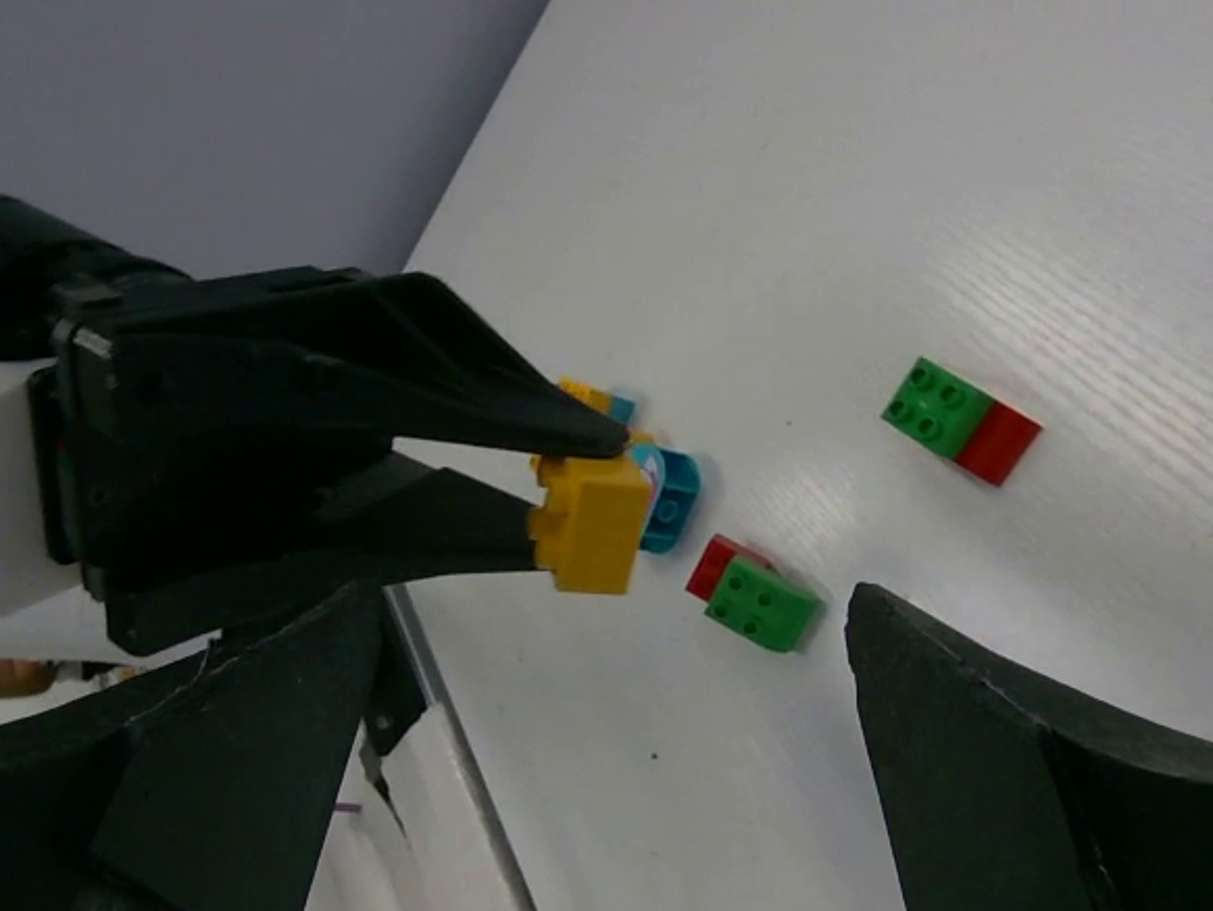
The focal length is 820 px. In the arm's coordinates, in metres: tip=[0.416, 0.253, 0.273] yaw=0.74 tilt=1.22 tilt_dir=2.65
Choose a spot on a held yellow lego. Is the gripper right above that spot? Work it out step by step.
Held yellow lego: at (592, 524)
Where the gripper would land: (1060, 640)
Gap right in the picture ≈ -0.041 m
Gap up in the picture ≈ 0.023 m
Picture right, in the arm's axes = (cos(yaw), sin(yaw)) = (cos(0.74), sin(0.74)) = (0.738, 0.674)
Picture up, in the arm's axes = (-sin(yaw), cos(yaw)) = (-0.674, 0.738)
Move = gap right × picture right + gap up × picture up = -0.041 × (0.738, 0.674) + 0.023 × (-0.674, 0.738) = (-0.046, -0.011) m
New position = tip + move = (0.416, 0.253) + (-0.046, -0.011) = (0.370, 0.242) m
Distance to move = √((-0.046)² + (-0.011)²) = 0.047 m
Lined up (within 0.02 m)? 0.047 ≥ 0.02, so no
